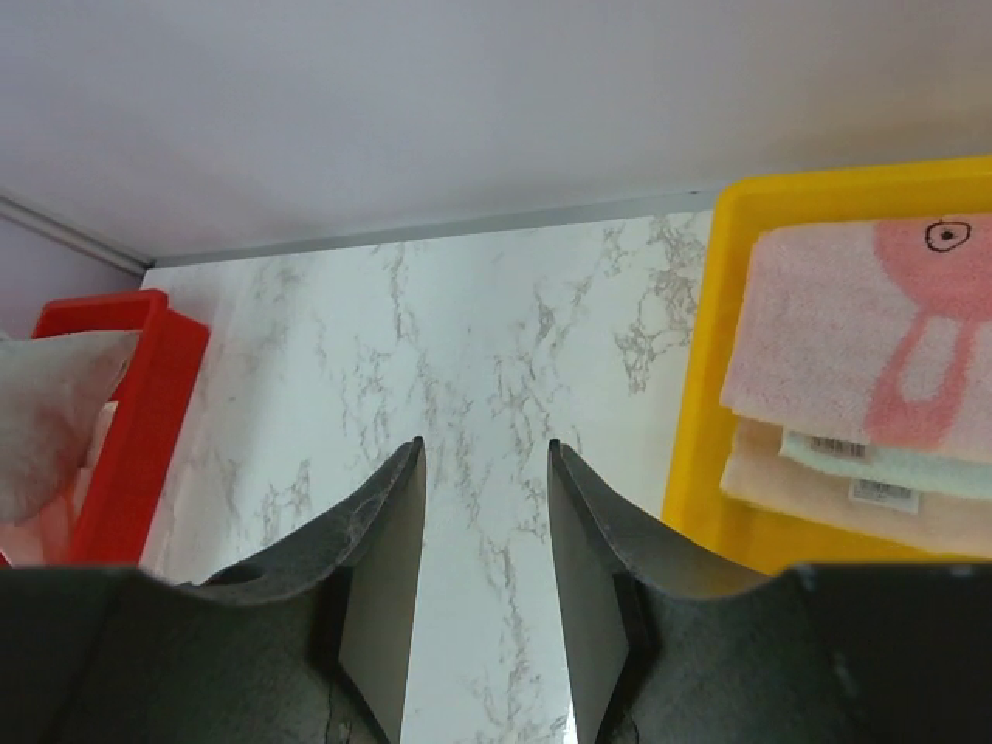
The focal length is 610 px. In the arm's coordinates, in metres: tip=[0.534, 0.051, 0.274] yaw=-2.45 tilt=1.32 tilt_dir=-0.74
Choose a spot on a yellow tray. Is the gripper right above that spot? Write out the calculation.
Yellow tray: at (766, 541)
Going straight down, the gripper lands at: (705, 561)
Error right in the picture ≈ 0.035 m
Error up in the picture ≈ 0.008 m
Picture right, in the arm's axes = (cos(yaw), sin(yaw)) = (cos(-2.45), sin(-2.45)) = (-0.770, -0.638)
Picture up, in the arm's axes = (-sin(yaw), cos(yaw)) = (0.638, -0.770)
Move = error right × picture right + error up × picture up = 0.035 × (-0.770, -0.638) + 0.008 × (0.638, -0.770) = (-0.022, -0.028) m
Goal = tip + move = (0.534, 0.051) + (-0.022, -0.028) = (0.512, 0.023) m
Distance to move = √((-0.022)² + (-0.028)²) = 0.036 m
Lined up (within 0.02 m)? 0.036 ≥ 0.02, so no
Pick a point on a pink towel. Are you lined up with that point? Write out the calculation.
Pink towel: at (862, 344)
Going straight down, the gripper lands at: (705, 561)
Error right in the picture ≈ 0.102 m
Error up in the picture ≈ 0.092 m
Picture right, in the arm's axes = (cos(yaw), sin(yaw)) = (cos(-2.45), sin(-2.45)) = (-0.770, -0.638)
Picture up, in the arm's axes = (-sin(yaw), cos(yaw)) = (0.638, -0.770)
Move = error right × picture right + error up × picture up = 0.102 × (-0.770, -0.638) + 0.092 × (0.638, -0.770) = (-0.020, -0.136) m
Goal = tip + move = (0.534, 0.051) + (-0.020, -0.136) = (0.514, -0.085) m
Distance to move = √((-0.020)² + (-0.136)²) = 0.137 m
Lined up (within 0.02 m)? 0.137 ≥ 0.02, so no
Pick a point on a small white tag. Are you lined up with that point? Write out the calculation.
Small white tag: at (870, 492)
Going straight down, the gripper lands at: (705, 561)
Error right in the picture ≈ 0.090 m
Error up in the picture ≈ 0.024 m
Picture right, in the arm's axes = (cos(yaw), sin(yaw)) = (cos(-2.45), sin(-2.45)) = (-0.770, -0.638)
Picture up, in the arm's axes = (-sin(yaw), cos(yaw)) = (0.638, -0.770)
Move = error right × picture right + error up × picture up = 0.090 × (-0.770, -0.638) + 0.024 × (0.638, -0.770) = (-0.054, -0.076) m
Goal = tip + move = (0.534, 0.051) + (-0.054, -0.076) = (0.480, -0.025) m
Distance to move = √((-0.054)² + (-0.076)²) = 0.093 m
Lined up (within 0.02 m)? 0.093 ≥ 0.02, so no
